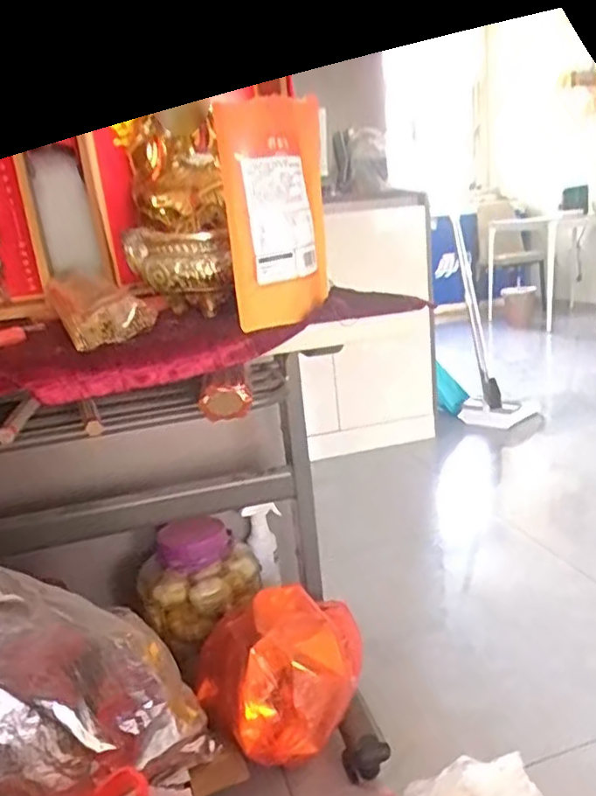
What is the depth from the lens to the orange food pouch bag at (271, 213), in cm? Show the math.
Opposite edges: (259, 95), (290, 325)
True size parallel to the image plane ≈ 23.4 cm
Size in pixels = √((290 - 259)² + (325 - 95)²) = 232 px
Focal length ≈ 660 px
Depth = focal length × true size / size in pixels = 660 × 23.4 / 232 = 66.6 cm
